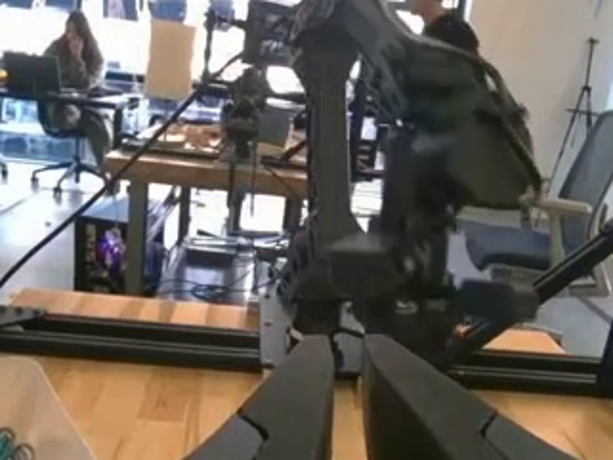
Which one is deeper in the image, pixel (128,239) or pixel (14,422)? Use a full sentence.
Depth comparison of pixel (14,422) and pixel (128,239): the farther is pixel (128,239).

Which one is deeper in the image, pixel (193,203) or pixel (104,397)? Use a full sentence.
Depth comparison of pixel (104,397) and pixel (193,203): the farther is pixel (193,203).

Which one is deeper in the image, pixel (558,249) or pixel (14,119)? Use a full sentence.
Depth comparison of pixel (14,119) and pixel (558,249): the farther is pixel (14,119).

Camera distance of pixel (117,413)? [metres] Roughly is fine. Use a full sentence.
Pixel (117,413) is at a depth of 0.6 m.

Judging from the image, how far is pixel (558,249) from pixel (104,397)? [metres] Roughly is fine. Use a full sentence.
The distance from pixel (558,249) to pixel (104,397) is 2.0 m.

